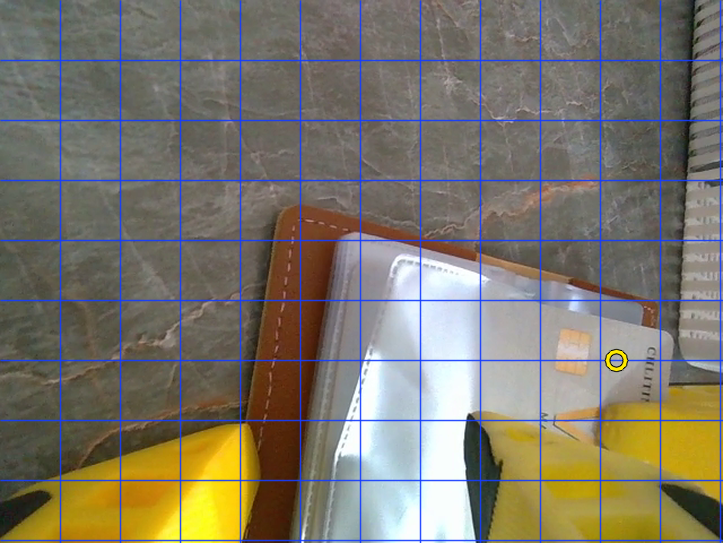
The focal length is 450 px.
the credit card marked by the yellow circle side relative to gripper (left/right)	right
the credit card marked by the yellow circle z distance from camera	114 mm
